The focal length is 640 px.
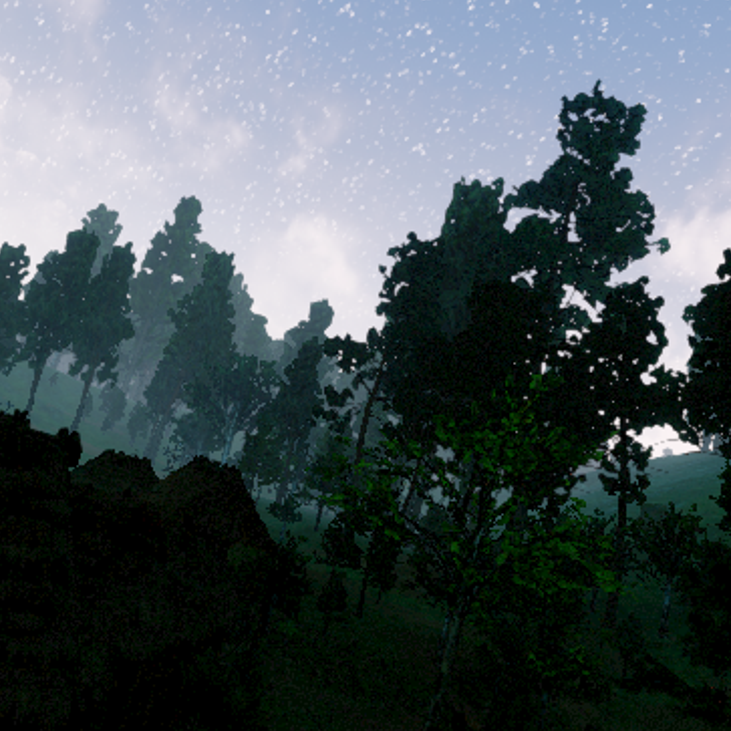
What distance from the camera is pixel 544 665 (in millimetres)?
25849

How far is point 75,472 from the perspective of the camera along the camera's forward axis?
167 ft

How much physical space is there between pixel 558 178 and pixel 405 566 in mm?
50145

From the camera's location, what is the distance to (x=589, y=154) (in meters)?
83.2

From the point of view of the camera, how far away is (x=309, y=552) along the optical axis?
6754 cm

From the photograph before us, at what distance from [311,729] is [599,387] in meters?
43.8

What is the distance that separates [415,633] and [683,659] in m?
17.5

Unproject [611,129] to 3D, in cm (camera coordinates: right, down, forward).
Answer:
(2942, -2890, 8541)

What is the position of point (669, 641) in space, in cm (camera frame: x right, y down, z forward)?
(2092, 1956, 4915)

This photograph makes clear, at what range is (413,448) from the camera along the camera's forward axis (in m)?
23.0

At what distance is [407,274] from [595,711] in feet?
158

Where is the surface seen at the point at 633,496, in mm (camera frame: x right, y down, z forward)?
(21131, 10724, 56133)

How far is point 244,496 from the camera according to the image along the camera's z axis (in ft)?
138

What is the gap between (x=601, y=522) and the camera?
219 ft

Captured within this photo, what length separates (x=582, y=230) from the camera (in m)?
85.2

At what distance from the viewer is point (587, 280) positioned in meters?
80.4

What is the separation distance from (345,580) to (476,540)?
118 ft
